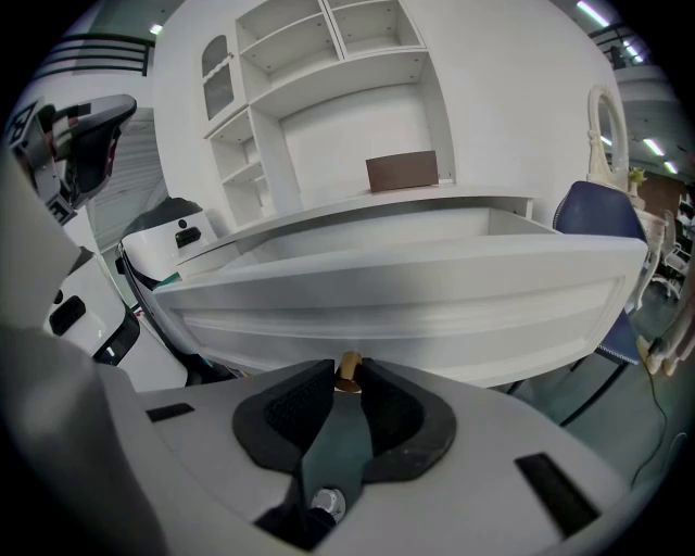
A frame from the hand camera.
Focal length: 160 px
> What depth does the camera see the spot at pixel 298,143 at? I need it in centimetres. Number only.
65.4
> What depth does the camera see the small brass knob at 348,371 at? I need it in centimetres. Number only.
9.9
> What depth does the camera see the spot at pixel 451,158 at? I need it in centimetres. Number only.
43.1
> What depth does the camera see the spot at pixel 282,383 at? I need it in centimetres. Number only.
6.6
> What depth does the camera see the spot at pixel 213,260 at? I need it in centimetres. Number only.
35.3
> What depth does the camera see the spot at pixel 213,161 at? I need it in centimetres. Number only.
52.6
